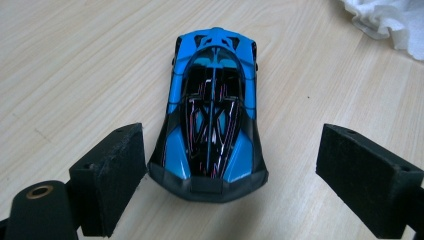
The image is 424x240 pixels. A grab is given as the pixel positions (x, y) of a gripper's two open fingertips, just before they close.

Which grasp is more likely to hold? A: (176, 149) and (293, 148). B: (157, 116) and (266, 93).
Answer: B

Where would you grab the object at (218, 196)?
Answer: [[158, 102], [266, 107]]

